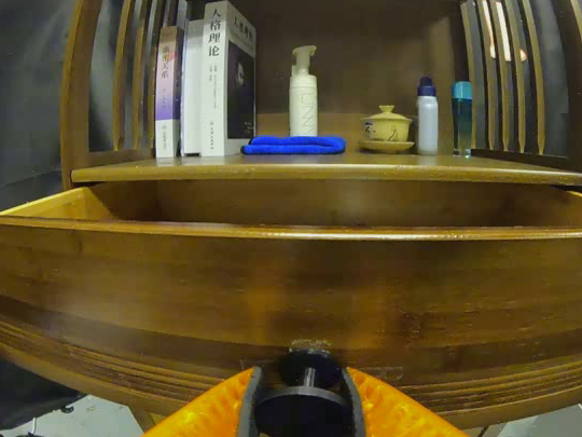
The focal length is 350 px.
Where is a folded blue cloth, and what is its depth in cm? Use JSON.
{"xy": [294, 145], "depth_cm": 48.5}
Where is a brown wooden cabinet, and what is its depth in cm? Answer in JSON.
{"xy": [323, 36], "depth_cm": 57.1}
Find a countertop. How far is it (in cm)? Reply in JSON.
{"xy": [528, 169], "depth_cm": 28.6}
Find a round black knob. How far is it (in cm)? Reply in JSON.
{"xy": [301, 407], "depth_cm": 10.9}
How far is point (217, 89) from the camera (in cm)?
43.9
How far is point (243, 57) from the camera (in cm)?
50.2
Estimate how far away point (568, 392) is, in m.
0.14
